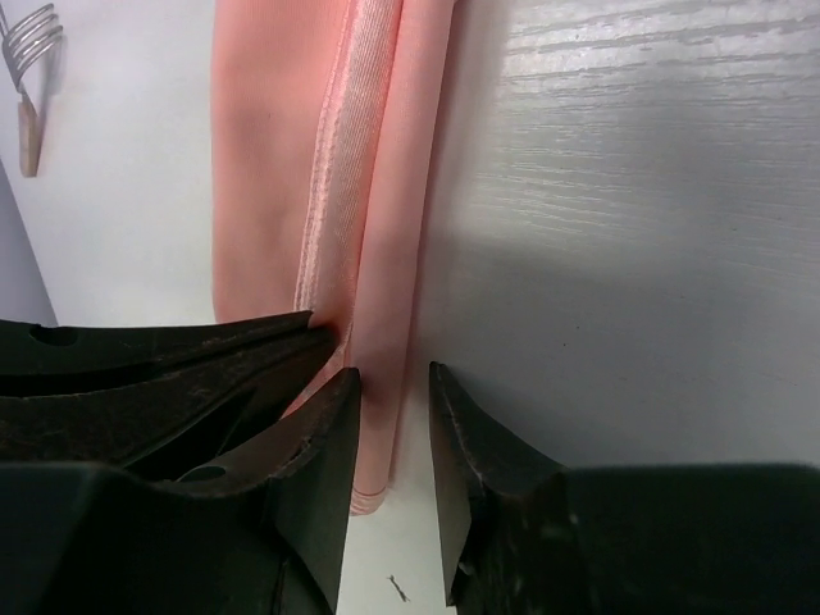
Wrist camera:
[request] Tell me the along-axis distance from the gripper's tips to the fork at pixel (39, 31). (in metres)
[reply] 0.237 metres
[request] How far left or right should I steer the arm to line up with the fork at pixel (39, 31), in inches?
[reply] 8.4 inches to the left
